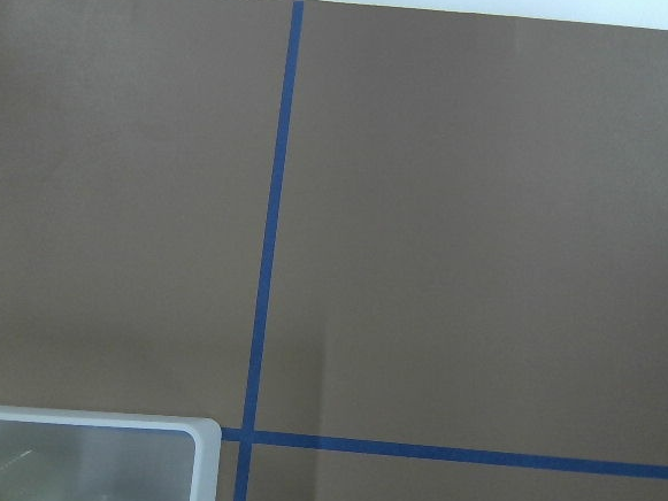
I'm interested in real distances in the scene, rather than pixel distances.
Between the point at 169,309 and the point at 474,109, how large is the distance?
1.076ft

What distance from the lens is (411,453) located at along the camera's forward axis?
17.14 inches

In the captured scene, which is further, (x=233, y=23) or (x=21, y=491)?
(x=233, y=23)

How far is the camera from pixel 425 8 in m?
0.53

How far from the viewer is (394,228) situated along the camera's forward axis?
0.47 meters

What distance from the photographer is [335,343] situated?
453 millimetres

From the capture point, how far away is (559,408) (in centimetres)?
44.3

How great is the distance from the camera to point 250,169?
0.48m

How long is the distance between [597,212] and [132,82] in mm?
442

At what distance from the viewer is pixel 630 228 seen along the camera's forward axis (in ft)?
1.55

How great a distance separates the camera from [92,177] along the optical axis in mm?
481

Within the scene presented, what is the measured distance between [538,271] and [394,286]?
127 mm

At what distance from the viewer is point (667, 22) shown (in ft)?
1.75

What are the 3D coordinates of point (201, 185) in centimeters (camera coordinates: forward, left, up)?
(48.0, 11.8, 5.8)

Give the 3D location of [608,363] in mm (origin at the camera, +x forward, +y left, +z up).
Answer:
(450, -232, -96)

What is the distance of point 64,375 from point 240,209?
0.20 meters

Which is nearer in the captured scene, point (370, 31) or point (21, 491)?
point (21, 491)

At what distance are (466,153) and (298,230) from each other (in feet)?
0.55

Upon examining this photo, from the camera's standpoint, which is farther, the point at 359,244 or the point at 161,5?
the point at 161,5

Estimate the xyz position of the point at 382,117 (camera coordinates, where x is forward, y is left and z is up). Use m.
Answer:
(0.494, -0.045, 0.123)

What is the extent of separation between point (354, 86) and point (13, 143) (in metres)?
0.32
